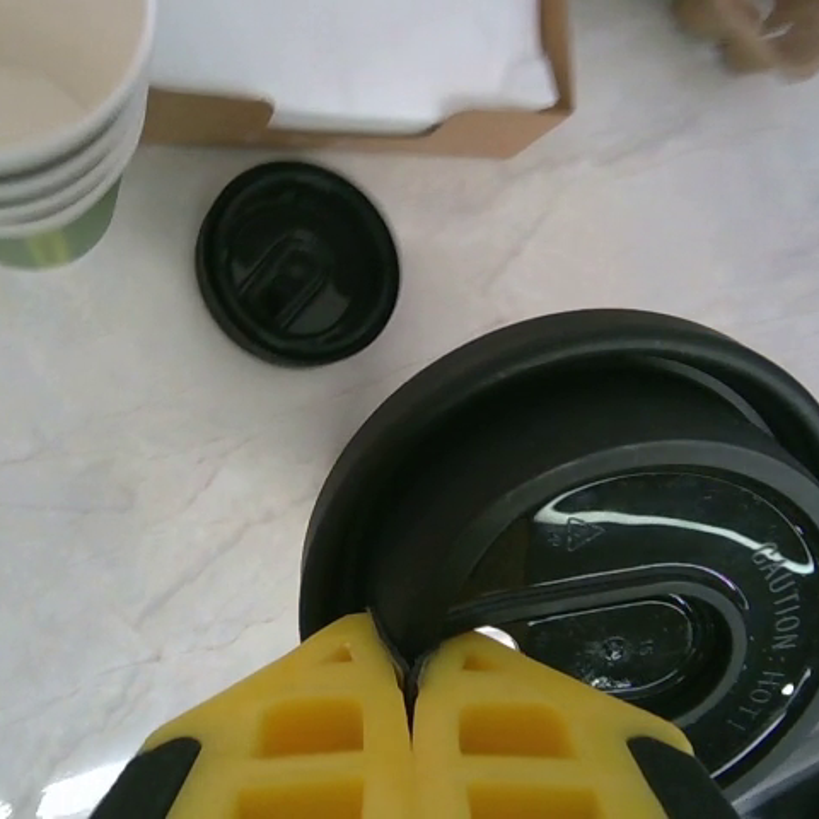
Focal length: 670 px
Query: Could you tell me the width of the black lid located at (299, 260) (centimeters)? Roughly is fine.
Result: Roughly 9 centimeters
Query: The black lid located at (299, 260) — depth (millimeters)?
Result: Roughly 305 millimeters
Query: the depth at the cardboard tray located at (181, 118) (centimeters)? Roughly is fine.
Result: Roughly 28 centimeters
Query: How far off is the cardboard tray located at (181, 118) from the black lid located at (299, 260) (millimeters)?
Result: Roughly 75 millimeters
